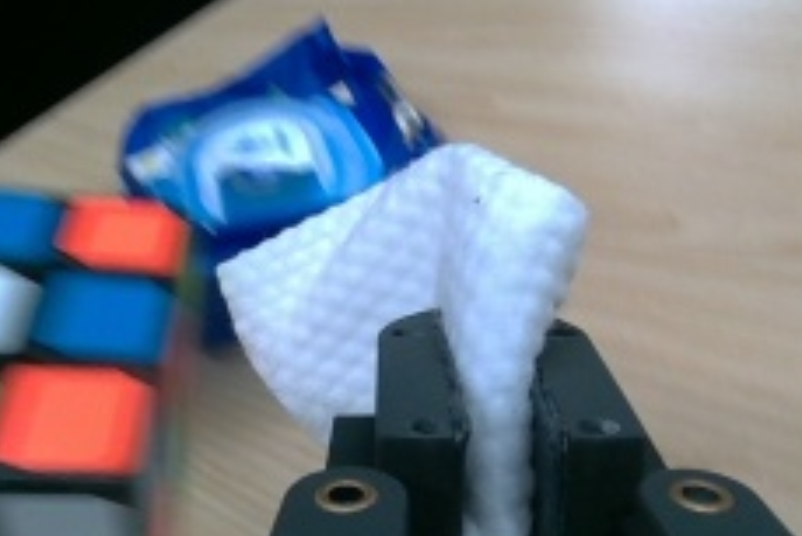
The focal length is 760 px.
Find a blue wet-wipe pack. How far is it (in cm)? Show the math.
Location: (260, 148)
Opposite edges: (157, 196), (389, 82)
Apparent size = √((389 - 157)² + (196 - 82)²) = 258 px
Physical size ≈ 11.3 cm
Distance from the camera = focal length · physical size / apparent size = 760 · 11.3 / 258 = 33.3 cm
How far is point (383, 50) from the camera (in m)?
0.446
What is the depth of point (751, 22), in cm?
36.5
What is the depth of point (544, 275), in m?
0.081
